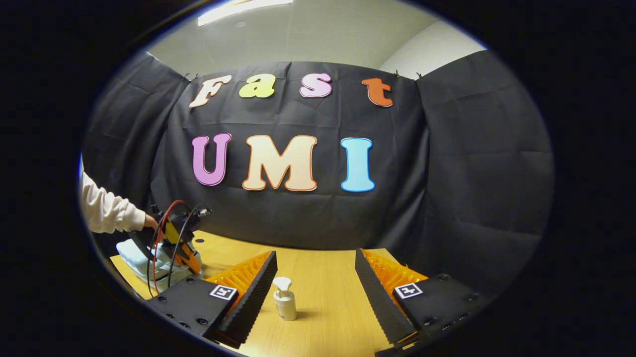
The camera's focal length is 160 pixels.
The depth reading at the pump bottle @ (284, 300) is 238 mm.
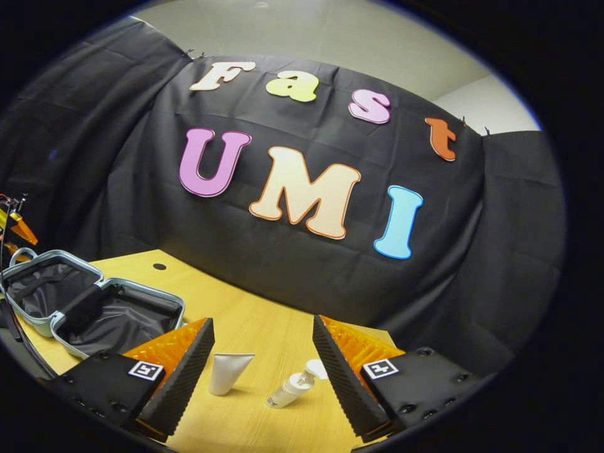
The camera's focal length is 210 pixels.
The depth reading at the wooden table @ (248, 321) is 583 mm.
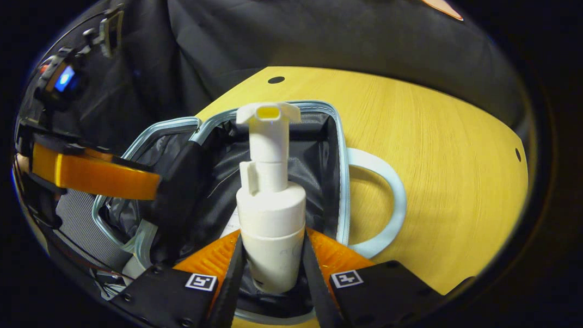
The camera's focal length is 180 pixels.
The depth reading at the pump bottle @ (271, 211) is 88 mm.
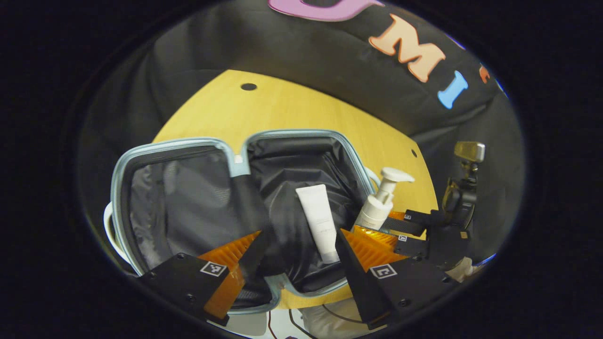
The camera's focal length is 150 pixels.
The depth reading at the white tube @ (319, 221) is 239 mm.
